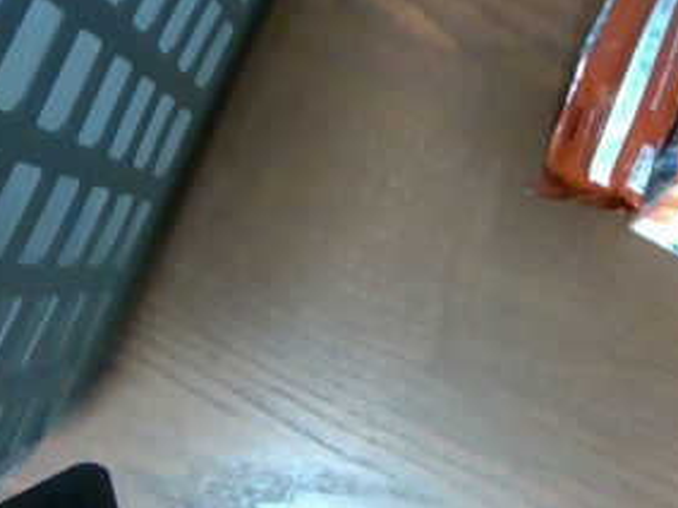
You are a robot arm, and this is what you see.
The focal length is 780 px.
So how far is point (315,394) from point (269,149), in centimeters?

I get 10.7 centimeters.

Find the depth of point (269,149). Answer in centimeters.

Roughly 34.8 centimeters from the viewpoint.

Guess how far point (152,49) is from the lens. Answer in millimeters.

Maybe 245 millimeters.

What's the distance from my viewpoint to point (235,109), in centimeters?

Approximately 35.2 centimeters.

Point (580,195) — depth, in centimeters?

That's 31.1 centimeters.

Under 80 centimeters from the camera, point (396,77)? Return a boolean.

True

